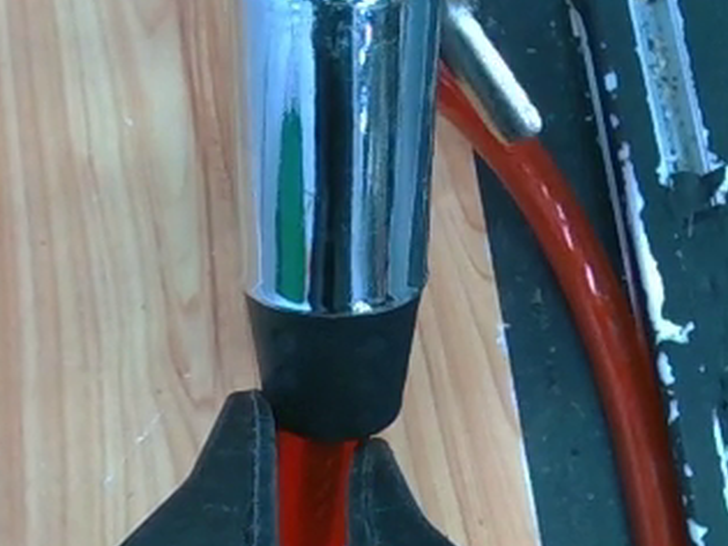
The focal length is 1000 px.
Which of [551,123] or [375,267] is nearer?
[375,267]

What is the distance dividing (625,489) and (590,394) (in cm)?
2.3

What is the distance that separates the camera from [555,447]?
9.15 inches

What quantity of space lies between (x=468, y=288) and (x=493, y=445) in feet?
0.123

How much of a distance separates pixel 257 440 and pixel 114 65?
169mm

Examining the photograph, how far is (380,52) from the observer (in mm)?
108

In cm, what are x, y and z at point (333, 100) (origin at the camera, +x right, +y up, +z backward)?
(-0.3, 1.9, -11.0)

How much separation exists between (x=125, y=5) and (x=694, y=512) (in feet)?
0.624

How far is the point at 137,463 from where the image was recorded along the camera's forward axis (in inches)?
9.36

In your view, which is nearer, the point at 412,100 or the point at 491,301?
the point at 412,100

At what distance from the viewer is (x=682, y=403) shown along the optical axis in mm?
226

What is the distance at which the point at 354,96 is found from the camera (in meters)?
0.110

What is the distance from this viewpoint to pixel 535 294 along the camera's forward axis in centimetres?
24.1

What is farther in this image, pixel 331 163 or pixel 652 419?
pixel 652 419

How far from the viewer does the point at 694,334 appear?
0.229m

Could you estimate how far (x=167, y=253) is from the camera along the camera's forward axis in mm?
249

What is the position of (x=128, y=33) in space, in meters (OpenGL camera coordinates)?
(-0.062, 0.063, -0.265)

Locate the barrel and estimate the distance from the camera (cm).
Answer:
(336, 144), 11.2 cm

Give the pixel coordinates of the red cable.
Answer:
(599, 352)

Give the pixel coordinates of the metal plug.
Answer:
[486, 75]
